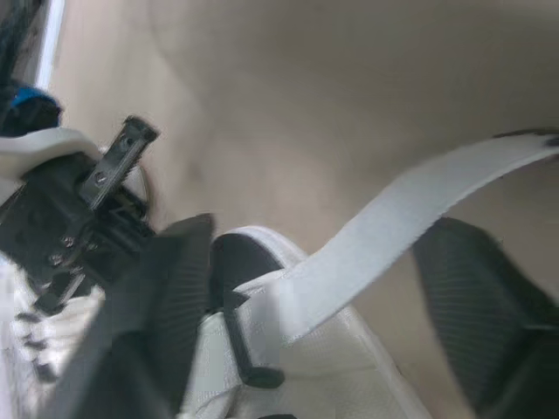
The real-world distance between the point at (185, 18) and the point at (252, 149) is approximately 5.1 inches.
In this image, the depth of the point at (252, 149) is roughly 7.8 inches.
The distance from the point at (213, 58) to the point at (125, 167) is 4.7 inches.
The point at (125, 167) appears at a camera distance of 5.7 inches.
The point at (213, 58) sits 8.9 inches from the camera.
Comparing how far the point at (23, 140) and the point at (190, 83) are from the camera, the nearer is the point at (23, 140).
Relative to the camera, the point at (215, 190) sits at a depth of 8.7 inches.
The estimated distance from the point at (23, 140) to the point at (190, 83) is 4.9 inches.
